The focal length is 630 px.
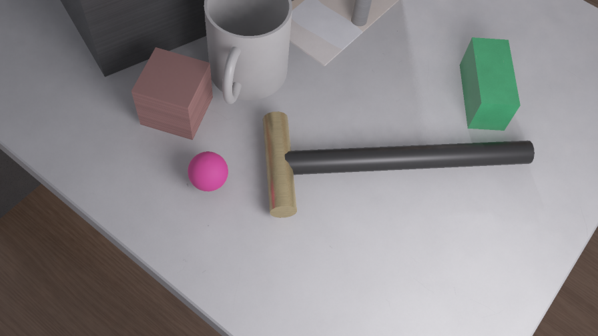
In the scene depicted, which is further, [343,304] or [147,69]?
[147,69]

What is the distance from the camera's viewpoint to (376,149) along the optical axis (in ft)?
2.115

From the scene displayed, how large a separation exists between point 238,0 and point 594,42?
438 mm

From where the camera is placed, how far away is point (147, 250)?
1.969 ft

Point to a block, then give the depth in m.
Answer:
(488, 84), 0.667 m

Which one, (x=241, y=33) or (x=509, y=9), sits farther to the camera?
(x=509, y=9)

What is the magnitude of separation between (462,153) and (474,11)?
0.757ft

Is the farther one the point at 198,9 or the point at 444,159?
the point at 198,9

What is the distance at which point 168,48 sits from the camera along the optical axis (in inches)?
28.12

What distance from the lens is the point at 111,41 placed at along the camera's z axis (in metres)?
0.657

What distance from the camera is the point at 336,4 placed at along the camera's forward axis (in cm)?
77.2

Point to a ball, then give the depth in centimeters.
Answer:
(207, 171), 60.4 centimeters

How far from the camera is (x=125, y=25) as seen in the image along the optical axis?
2.134 feet

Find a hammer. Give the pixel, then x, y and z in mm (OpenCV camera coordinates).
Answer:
(369,160), at (71, -8, 639)

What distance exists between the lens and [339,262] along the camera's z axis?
0.607 meters

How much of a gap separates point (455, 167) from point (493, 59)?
5.06 inches

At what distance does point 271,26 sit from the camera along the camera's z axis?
0.703m

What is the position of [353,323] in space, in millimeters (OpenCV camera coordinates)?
(50, 142, 579)

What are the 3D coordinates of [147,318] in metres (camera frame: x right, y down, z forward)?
(-0.338, 0.337, 1.411)

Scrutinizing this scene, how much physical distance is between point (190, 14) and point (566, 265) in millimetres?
470

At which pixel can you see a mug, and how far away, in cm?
(247, 52), 62.5 cm
